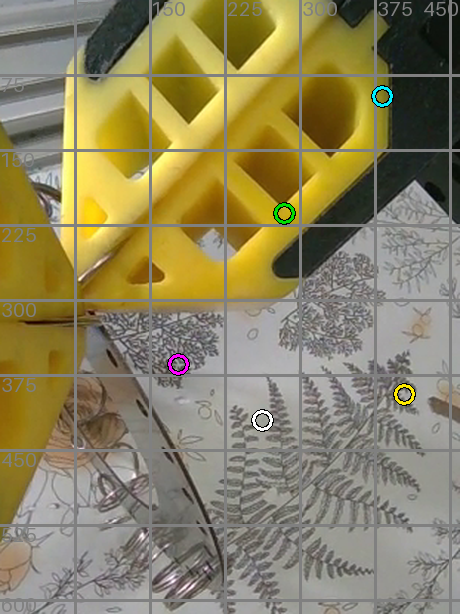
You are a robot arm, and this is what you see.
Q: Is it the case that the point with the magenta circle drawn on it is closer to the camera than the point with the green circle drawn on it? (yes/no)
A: No
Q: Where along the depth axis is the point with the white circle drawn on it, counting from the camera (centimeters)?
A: Approx. 26.8 cm
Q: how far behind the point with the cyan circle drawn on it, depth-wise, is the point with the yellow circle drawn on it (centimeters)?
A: Approx. 21.3 cm
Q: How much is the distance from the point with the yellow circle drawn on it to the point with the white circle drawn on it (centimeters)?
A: Approx. 8.1 cm
